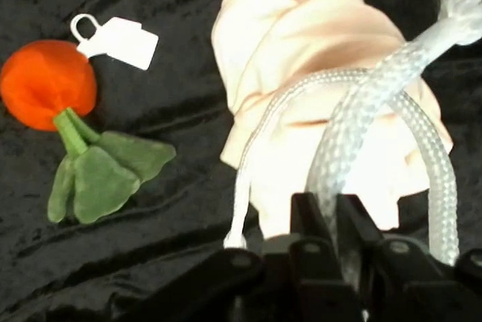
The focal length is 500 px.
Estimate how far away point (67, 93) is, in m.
0.417
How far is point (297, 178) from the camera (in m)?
0.432
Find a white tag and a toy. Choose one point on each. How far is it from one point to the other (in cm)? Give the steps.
White tag: at (129, 41), depth ~ 46.1 cm
Toy: at (71, 133), depth ~ 42.1 cm
Gap across the image ~ 9.6 cm
Depth gap = 46.1 - 42.1 = 4.0 cm
Total distance = sqrt(gap across the image**2 + depth gap**2) = sqrt(9.6**2 + 4.0**2) = 10.4 cm
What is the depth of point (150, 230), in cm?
53.3
